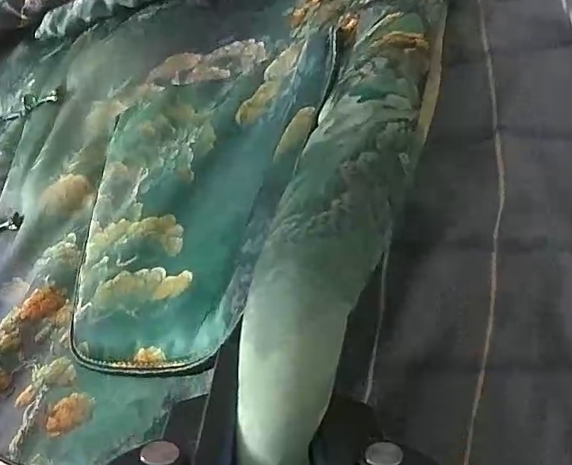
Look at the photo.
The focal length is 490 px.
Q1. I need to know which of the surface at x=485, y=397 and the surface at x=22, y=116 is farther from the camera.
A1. Between the surface at x=485, y=397 and the surface at x=22, y=116, the object deeper in the scene is the surface at x=22, y=116.

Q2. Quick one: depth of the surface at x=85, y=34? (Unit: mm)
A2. The z-distance from the camera to the surface at x=85, y=34 is 321 millimetres.

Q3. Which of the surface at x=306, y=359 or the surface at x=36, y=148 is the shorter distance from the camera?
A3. In this photo, of the surface at x=306, y=359 and the surface at x=36, y=148, the one closer to the camera is the surface at x=306, y=359.

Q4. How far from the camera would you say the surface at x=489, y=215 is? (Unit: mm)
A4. From where the picture was taken, the surface at x=489, y=215 is about 189 millimetres away.

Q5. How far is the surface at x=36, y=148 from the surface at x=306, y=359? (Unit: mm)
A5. The estimated distance from the surface at x=306, y=359 to the surface at x=36, y=148 is 260 millimetres.

